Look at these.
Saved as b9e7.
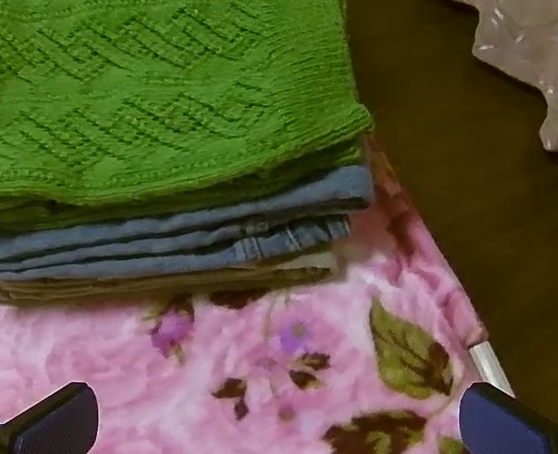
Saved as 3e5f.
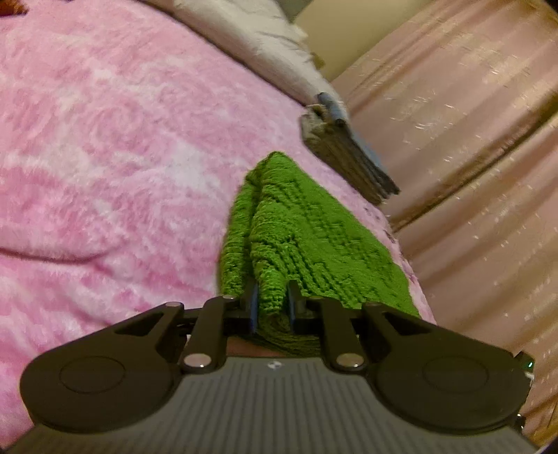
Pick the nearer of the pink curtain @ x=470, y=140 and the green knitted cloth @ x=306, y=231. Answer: the green knitted cloth
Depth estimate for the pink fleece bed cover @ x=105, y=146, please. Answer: 18.5 cm
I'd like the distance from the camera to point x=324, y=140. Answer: 60.9 cm
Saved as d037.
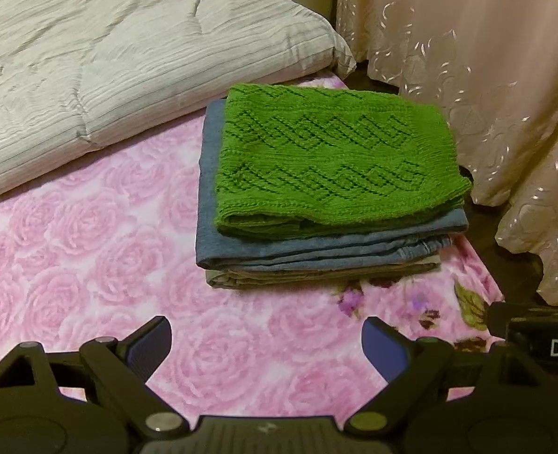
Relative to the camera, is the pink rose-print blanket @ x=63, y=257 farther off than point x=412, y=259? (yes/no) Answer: yes
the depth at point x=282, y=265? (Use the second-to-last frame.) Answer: 16.3 cm
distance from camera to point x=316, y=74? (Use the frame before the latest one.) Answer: 99.5 cm
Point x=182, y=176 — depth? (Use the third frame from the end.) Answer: 33.8 cm
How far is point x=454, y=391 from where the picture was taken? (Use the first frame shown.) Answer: 36.0 cm
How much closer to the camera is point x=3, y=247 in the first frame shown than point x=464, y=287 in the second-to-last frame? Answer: 56.2 cm
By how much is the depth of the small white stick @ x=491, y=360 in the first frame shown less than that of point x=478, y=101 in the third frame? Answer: 54.8 cm
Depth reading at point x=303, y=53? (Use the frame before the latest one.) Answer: 113.1 cm
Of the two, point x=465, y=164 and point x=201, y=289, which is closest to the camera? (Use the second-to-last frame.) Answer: point x=201, y=289
